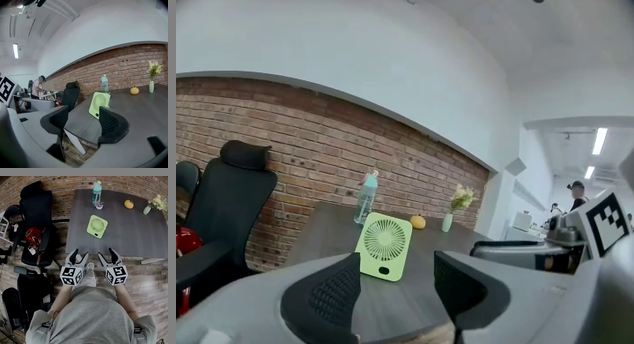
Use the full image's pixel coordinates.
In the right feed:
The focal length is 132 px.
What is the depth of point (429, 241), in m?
0.633
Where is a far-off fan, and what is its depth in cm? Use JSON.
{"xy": [386, 246], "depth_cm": 33.3}
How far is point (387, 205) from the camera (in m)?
0.991
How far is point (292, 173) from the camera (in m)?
0.684
